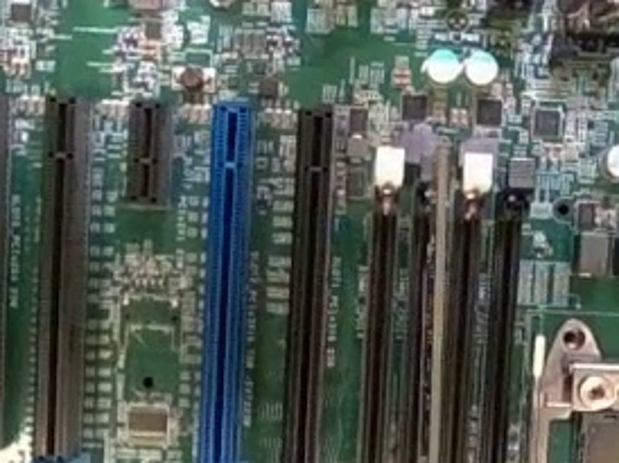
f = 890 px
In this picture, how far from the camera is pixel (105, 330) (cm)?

22.5 centimeters.

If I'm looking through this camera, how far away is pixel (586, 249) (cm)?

21.6 centimeters.

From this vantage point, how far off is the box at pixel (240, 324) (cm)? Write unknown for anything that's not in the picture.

unknown

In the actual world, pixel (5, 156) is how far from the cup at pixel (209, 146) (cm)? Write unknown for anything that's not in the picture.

unknown

